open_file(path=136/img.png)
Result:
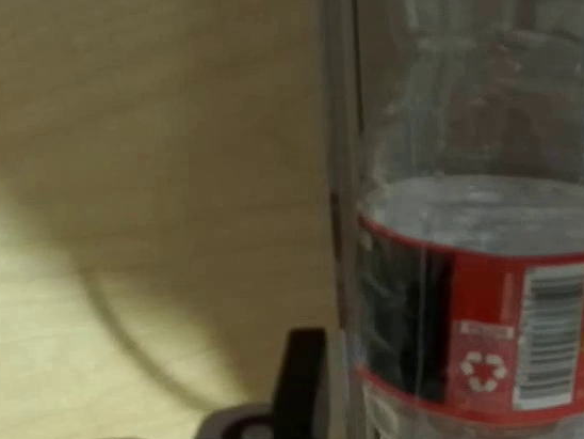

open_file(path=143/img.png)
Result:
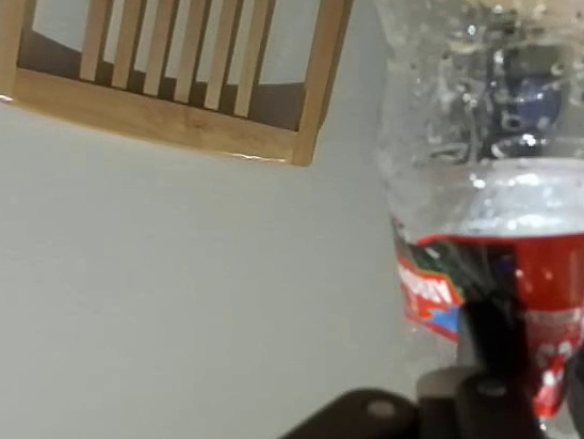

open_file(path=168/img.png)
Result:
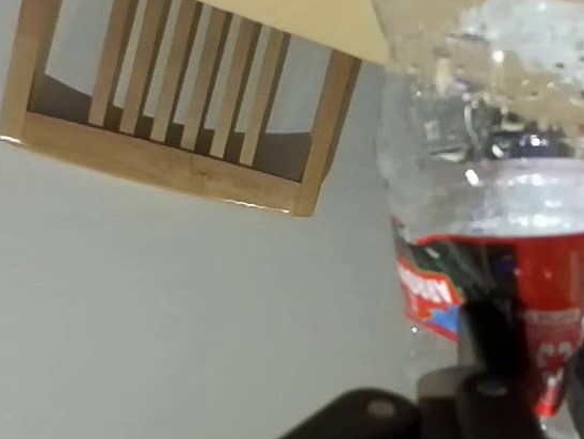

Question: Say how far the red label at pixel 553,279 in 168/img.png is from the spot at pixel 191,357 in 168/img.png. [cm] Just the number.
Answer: 116.7

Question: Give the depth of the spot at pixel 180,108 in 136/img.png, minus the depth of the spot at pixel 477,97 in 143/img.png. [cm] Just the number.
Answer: 9.2

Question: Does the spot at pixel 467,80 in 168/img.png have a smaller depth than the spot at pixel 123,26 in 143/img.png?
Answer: yes

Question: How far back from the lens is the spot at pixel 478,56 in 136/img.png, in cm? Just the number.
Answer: 13.9

